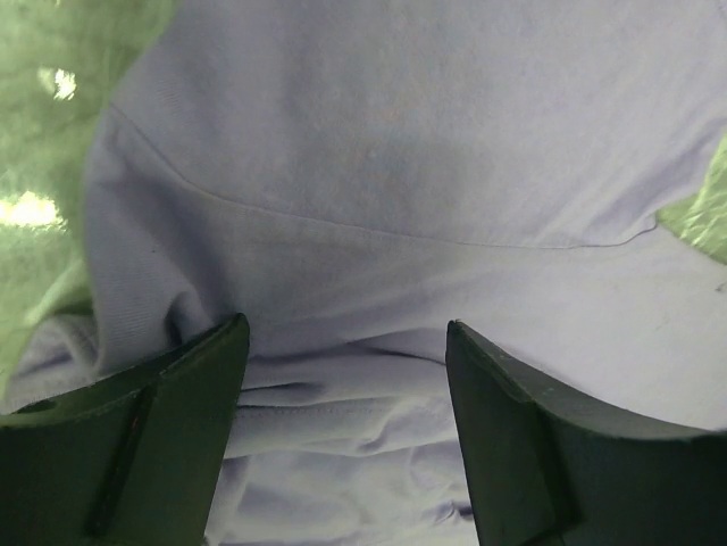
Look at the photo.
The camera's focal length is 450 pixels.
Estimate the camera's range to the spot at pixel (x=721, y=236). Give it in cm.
24.9
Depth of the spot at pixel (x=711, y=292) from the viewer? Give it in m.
0.275
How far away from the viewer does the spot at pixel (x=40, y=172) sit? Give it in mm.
109
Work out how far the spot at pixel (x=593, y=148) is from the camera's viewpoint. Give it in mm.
178
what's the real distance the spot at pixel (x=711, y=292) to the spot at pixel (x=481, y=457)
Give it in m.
0.257
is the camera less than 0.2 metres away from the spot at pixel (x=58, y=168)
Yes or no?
Yes
